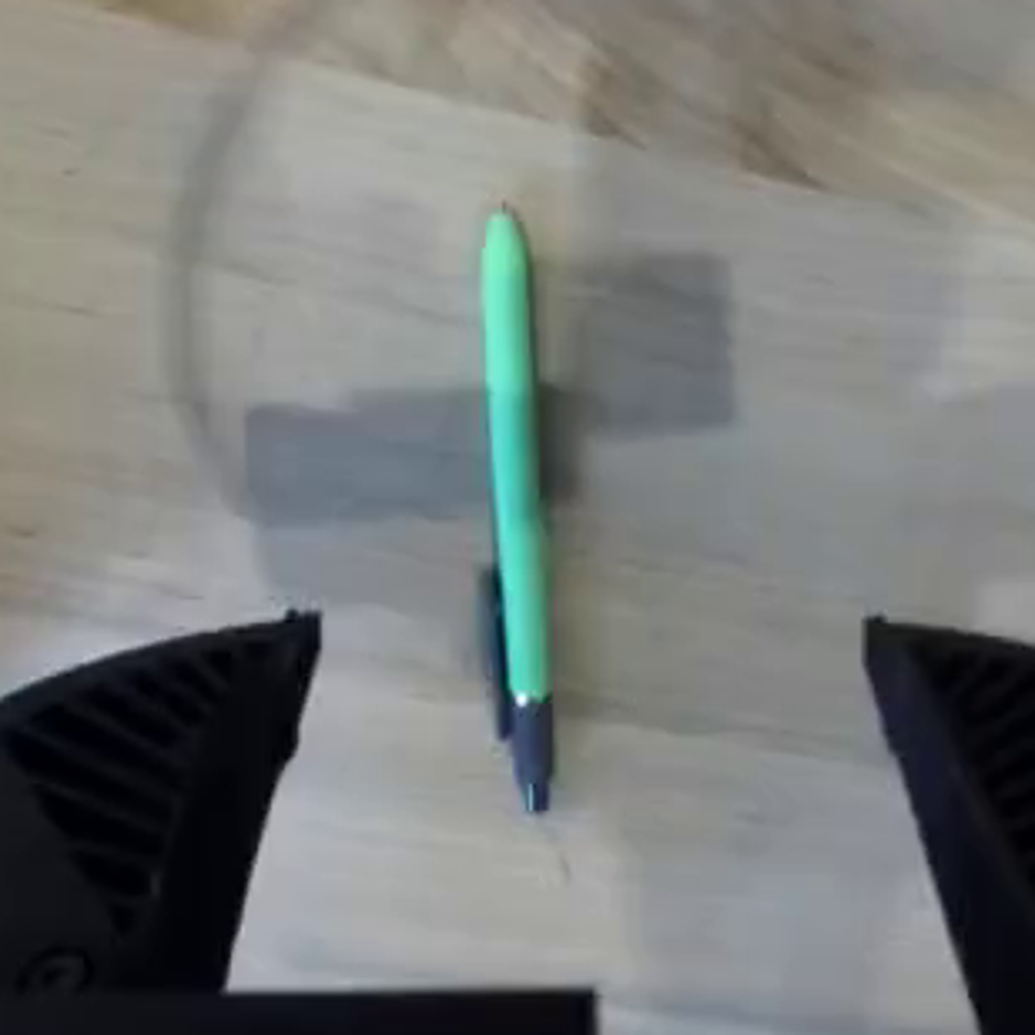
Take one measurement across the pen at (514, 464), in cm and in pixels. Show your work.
Physical size ≈ 14.3 cm
Endpoints: (509, 212), (522, 798)
Size in the image = √((522 - 509)² + (798 - 212)²) = 586 px
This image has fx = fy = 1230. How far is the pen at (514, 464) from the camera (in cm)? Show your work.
Depth = focal length × physical size / size in the image = 1230 × 14.3 / 586 = 30.0 cm
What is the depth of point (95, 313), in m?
0.267
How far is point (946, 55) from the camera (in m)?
0.263
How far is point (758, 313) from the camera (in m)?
0.278
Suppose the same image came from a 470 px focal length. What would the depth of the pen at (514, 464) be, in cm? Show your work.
Depth = focal length × physical size / size in the image = 470 × 14.3 / 586 = 11.5 cm
